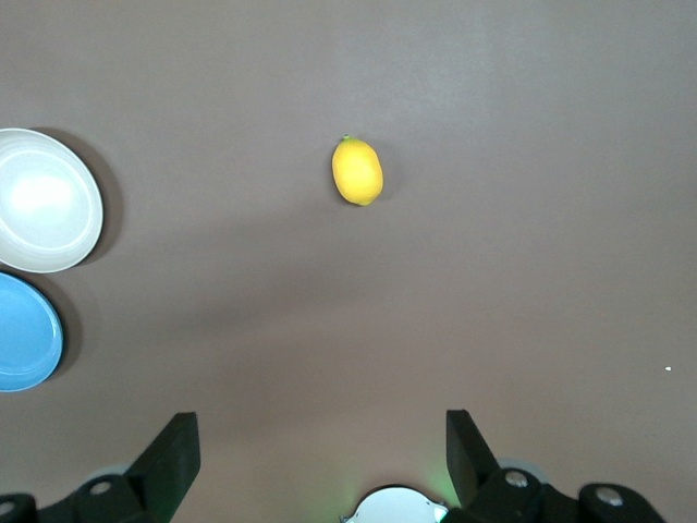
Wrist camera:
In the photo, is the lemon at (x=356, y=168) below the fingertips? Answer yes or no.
no
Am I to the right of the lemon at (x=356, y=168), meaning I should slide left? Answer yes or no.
no
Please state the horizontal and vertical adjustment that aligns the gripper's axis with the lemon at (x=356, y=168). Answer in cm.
right by 2.1 centimeters and up by 13.5 centimeters
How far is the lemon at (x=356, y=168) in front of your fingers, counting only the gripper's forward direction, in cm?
37.9 centimeters
